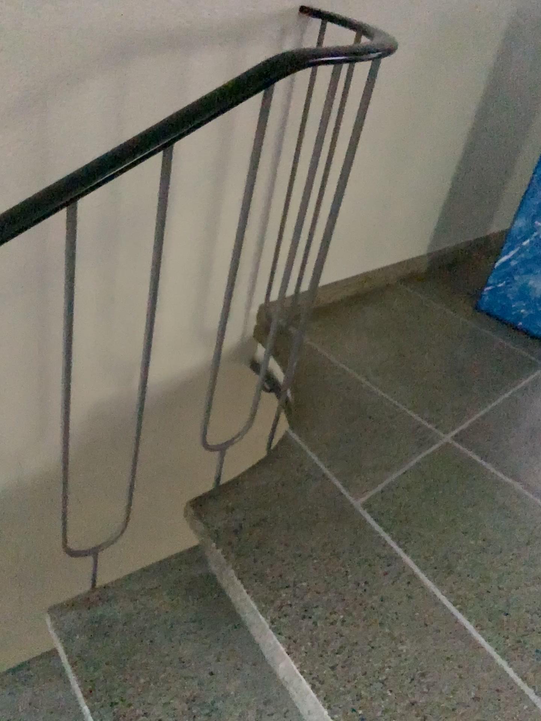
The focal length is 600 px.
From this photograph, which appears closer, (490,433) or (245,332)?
(490,433)

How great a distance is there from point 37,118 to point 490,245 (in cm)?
237

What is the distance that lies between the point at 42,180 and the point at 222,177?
0.50 meters

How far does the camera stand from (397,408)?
176 centimetres

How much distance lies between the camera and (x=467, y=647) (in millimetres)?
1157

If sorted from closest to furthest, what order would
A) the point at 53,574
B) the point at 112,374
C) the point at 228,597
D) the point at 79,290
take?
the point at 228,597 < the point at 79,290 < the point at 112,374 < the point at 53,574

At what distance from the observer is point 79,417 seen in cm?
165

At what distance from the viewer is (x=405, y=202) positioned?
2.27 meters

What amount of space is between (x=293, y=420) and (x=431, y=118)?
1.22m

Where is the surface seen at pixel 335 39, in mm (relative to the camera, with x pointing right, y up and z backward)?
(165, 784, -1513)

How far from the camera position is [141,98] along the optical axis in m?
1.28

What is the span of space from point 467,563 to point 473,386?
2.43 feet

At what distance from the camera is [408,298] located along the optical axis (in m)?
2.39

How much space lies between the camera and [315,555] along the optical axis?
1272 mm

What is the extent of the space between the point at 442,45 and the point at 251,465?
148 centimetres

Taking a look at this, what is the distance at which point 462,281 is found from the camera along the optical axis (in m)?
2.63

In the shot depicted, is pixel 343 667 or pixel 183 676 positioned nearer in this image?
pixel 343 667

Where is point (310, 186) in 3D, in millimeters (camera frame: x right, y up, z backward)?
(91, 375, -1357)

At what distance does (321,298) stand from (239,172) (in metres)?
0.71

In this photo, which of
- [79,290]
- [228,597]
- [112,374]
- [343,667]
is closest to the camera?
[343,667]

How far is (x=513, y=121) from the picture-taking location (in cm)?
256

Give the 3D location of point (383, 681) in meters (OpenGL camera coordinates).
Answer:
(0.20, -0.59, -1.08)

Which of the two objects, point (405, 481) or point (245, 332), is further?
point (245, 332)
